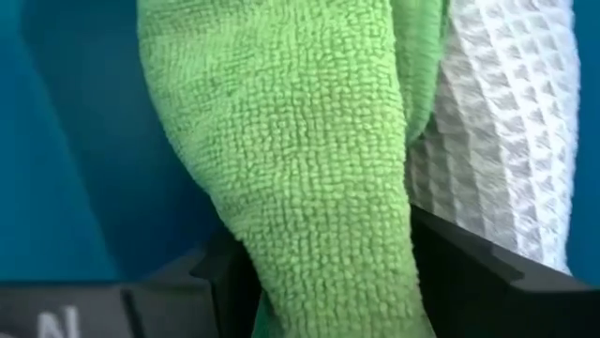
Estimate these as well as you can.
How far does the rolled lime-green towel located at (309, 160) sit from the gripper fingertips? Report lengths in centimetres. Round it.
roughly 4 centimetres
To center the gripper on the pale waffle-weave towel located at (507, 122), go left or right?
right
